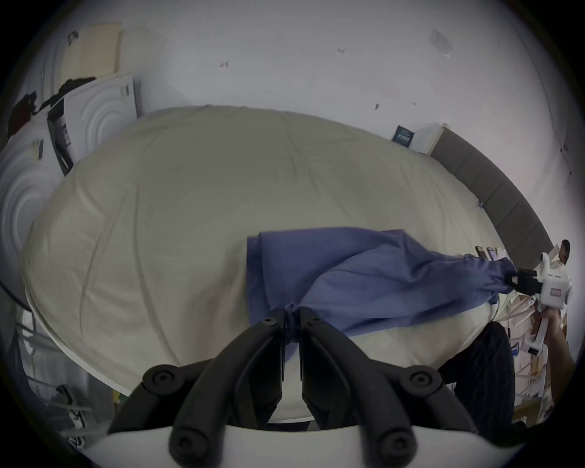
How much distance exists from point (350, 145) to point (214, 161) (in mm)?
552

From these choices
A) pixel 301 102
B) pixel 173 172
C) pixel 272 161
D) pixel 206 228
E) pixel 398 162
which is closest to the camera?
pixel 206 228

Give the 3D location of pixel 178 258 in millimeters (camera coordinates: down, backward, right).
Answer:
(34, -214, -165)

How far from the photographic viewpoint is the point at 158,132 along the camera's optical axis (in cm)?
50.7

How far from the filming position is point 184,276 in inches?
7.91

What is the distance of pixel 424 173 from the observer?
2.242ft

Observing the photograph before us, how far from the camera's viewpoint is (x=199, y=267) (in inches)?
8.42

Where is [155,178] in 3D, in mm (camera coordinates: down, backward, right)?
(-135, -313, -328)

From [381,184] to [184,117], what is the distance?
0.99 meters

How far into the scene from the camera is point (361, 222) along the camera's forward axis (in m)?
0.33

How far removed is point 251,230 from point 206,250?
78 mm

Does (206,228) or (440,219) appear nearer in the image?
(206,228)

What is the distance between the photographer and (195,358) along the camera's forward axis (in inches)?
5.66

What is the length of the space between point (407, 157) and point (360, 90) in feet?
1.60

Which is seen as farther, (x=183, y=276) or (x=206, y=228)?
(x=206, y=228)

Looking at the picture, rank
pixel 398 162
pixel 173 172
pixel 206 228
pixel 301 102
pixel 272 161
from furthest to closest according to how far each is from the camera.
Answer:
pixel 301 102 > pixel 398 162 > pixel 272 161 > pixel 173 172 > pixel 206 228

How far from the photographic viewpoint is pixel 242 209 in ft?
0.97

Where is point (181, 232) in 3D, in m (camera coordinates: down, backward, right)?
(-0.004, -0.242, -0.180)

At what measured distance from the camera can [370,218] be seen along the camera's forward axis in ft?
1.15

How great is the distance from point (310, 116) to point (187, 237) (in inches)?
39.13

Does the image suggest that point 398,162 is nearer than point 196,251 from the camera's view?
No

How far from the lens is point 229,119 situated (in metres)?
0.66

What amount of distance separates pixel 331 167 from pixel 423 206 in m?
0.33
